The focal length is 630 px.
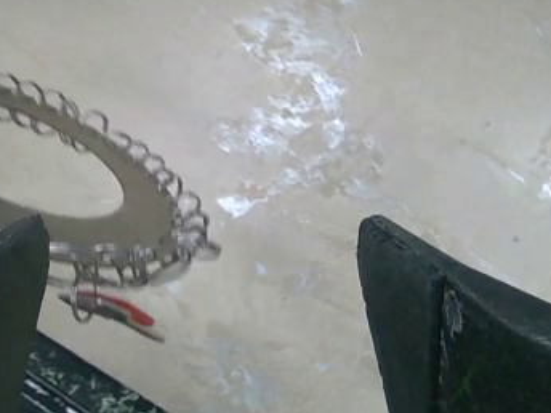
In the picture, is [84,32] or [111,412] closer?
[111,412]

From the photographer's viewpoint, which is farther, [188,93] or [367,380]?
[188,93]

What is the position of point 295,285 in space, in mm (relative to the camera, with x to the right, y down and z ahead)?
(12, 50, 413)

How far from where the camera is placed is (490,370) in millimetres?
86

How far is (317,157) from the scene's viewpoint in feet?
1.41

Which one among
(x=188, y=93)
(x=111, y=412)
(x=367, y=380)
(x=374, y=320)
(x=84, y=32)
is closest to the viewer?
(x=374, y=320)

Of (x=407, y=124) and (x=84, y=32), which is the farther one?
(x=84, y=32)

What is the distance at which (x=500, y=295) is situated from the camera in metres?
0.10

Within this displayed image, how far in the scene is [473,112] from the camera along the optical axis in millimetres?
417

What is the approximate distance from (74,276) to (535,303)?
14.1cm

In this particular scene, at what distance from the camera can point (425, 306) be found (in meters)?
0.11

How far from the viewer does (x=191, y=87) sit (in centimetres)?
46.4

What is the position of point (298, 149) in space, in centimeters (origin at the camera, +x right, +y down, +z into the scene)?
(1.5, -3.9, 43.5)

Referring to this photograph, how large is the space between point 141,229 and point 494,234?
246 mm

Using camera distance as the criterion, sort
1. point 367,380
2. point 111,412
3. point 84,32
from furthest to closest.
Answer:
point 84,32, point 111,412, point 367,380

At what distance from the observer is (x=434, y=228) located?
40.4 centimetres

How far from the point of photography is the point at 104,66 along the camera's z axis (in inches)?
19.11

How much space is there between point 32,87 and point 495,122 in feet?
1.15

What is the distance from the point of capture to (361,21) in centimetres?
44.9

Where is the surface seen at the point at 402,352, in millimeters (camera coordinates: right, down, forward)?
(23, 27, 121)

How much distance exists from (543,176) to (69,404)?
339mm

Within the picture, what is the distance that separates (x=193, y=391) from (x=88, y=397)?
0.248 ft

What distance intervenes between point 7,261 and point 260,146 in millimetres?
327
